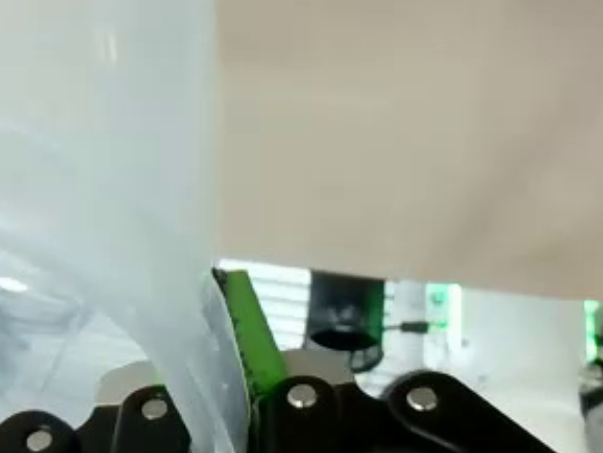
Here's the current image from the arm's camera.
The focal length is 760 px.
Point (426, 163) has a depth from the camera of 471 mm.
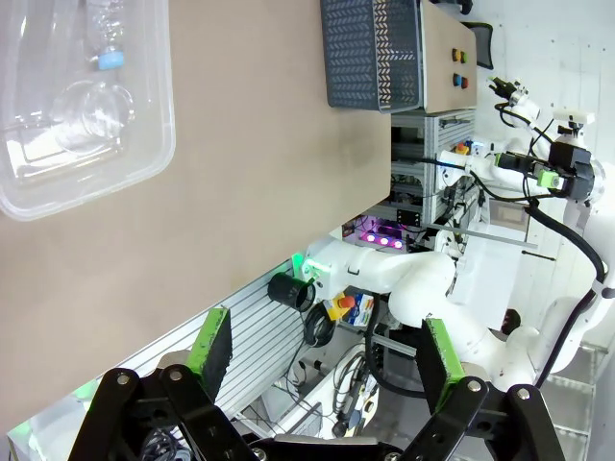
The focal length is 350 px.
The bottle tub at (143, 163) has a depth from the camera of 429 mm.
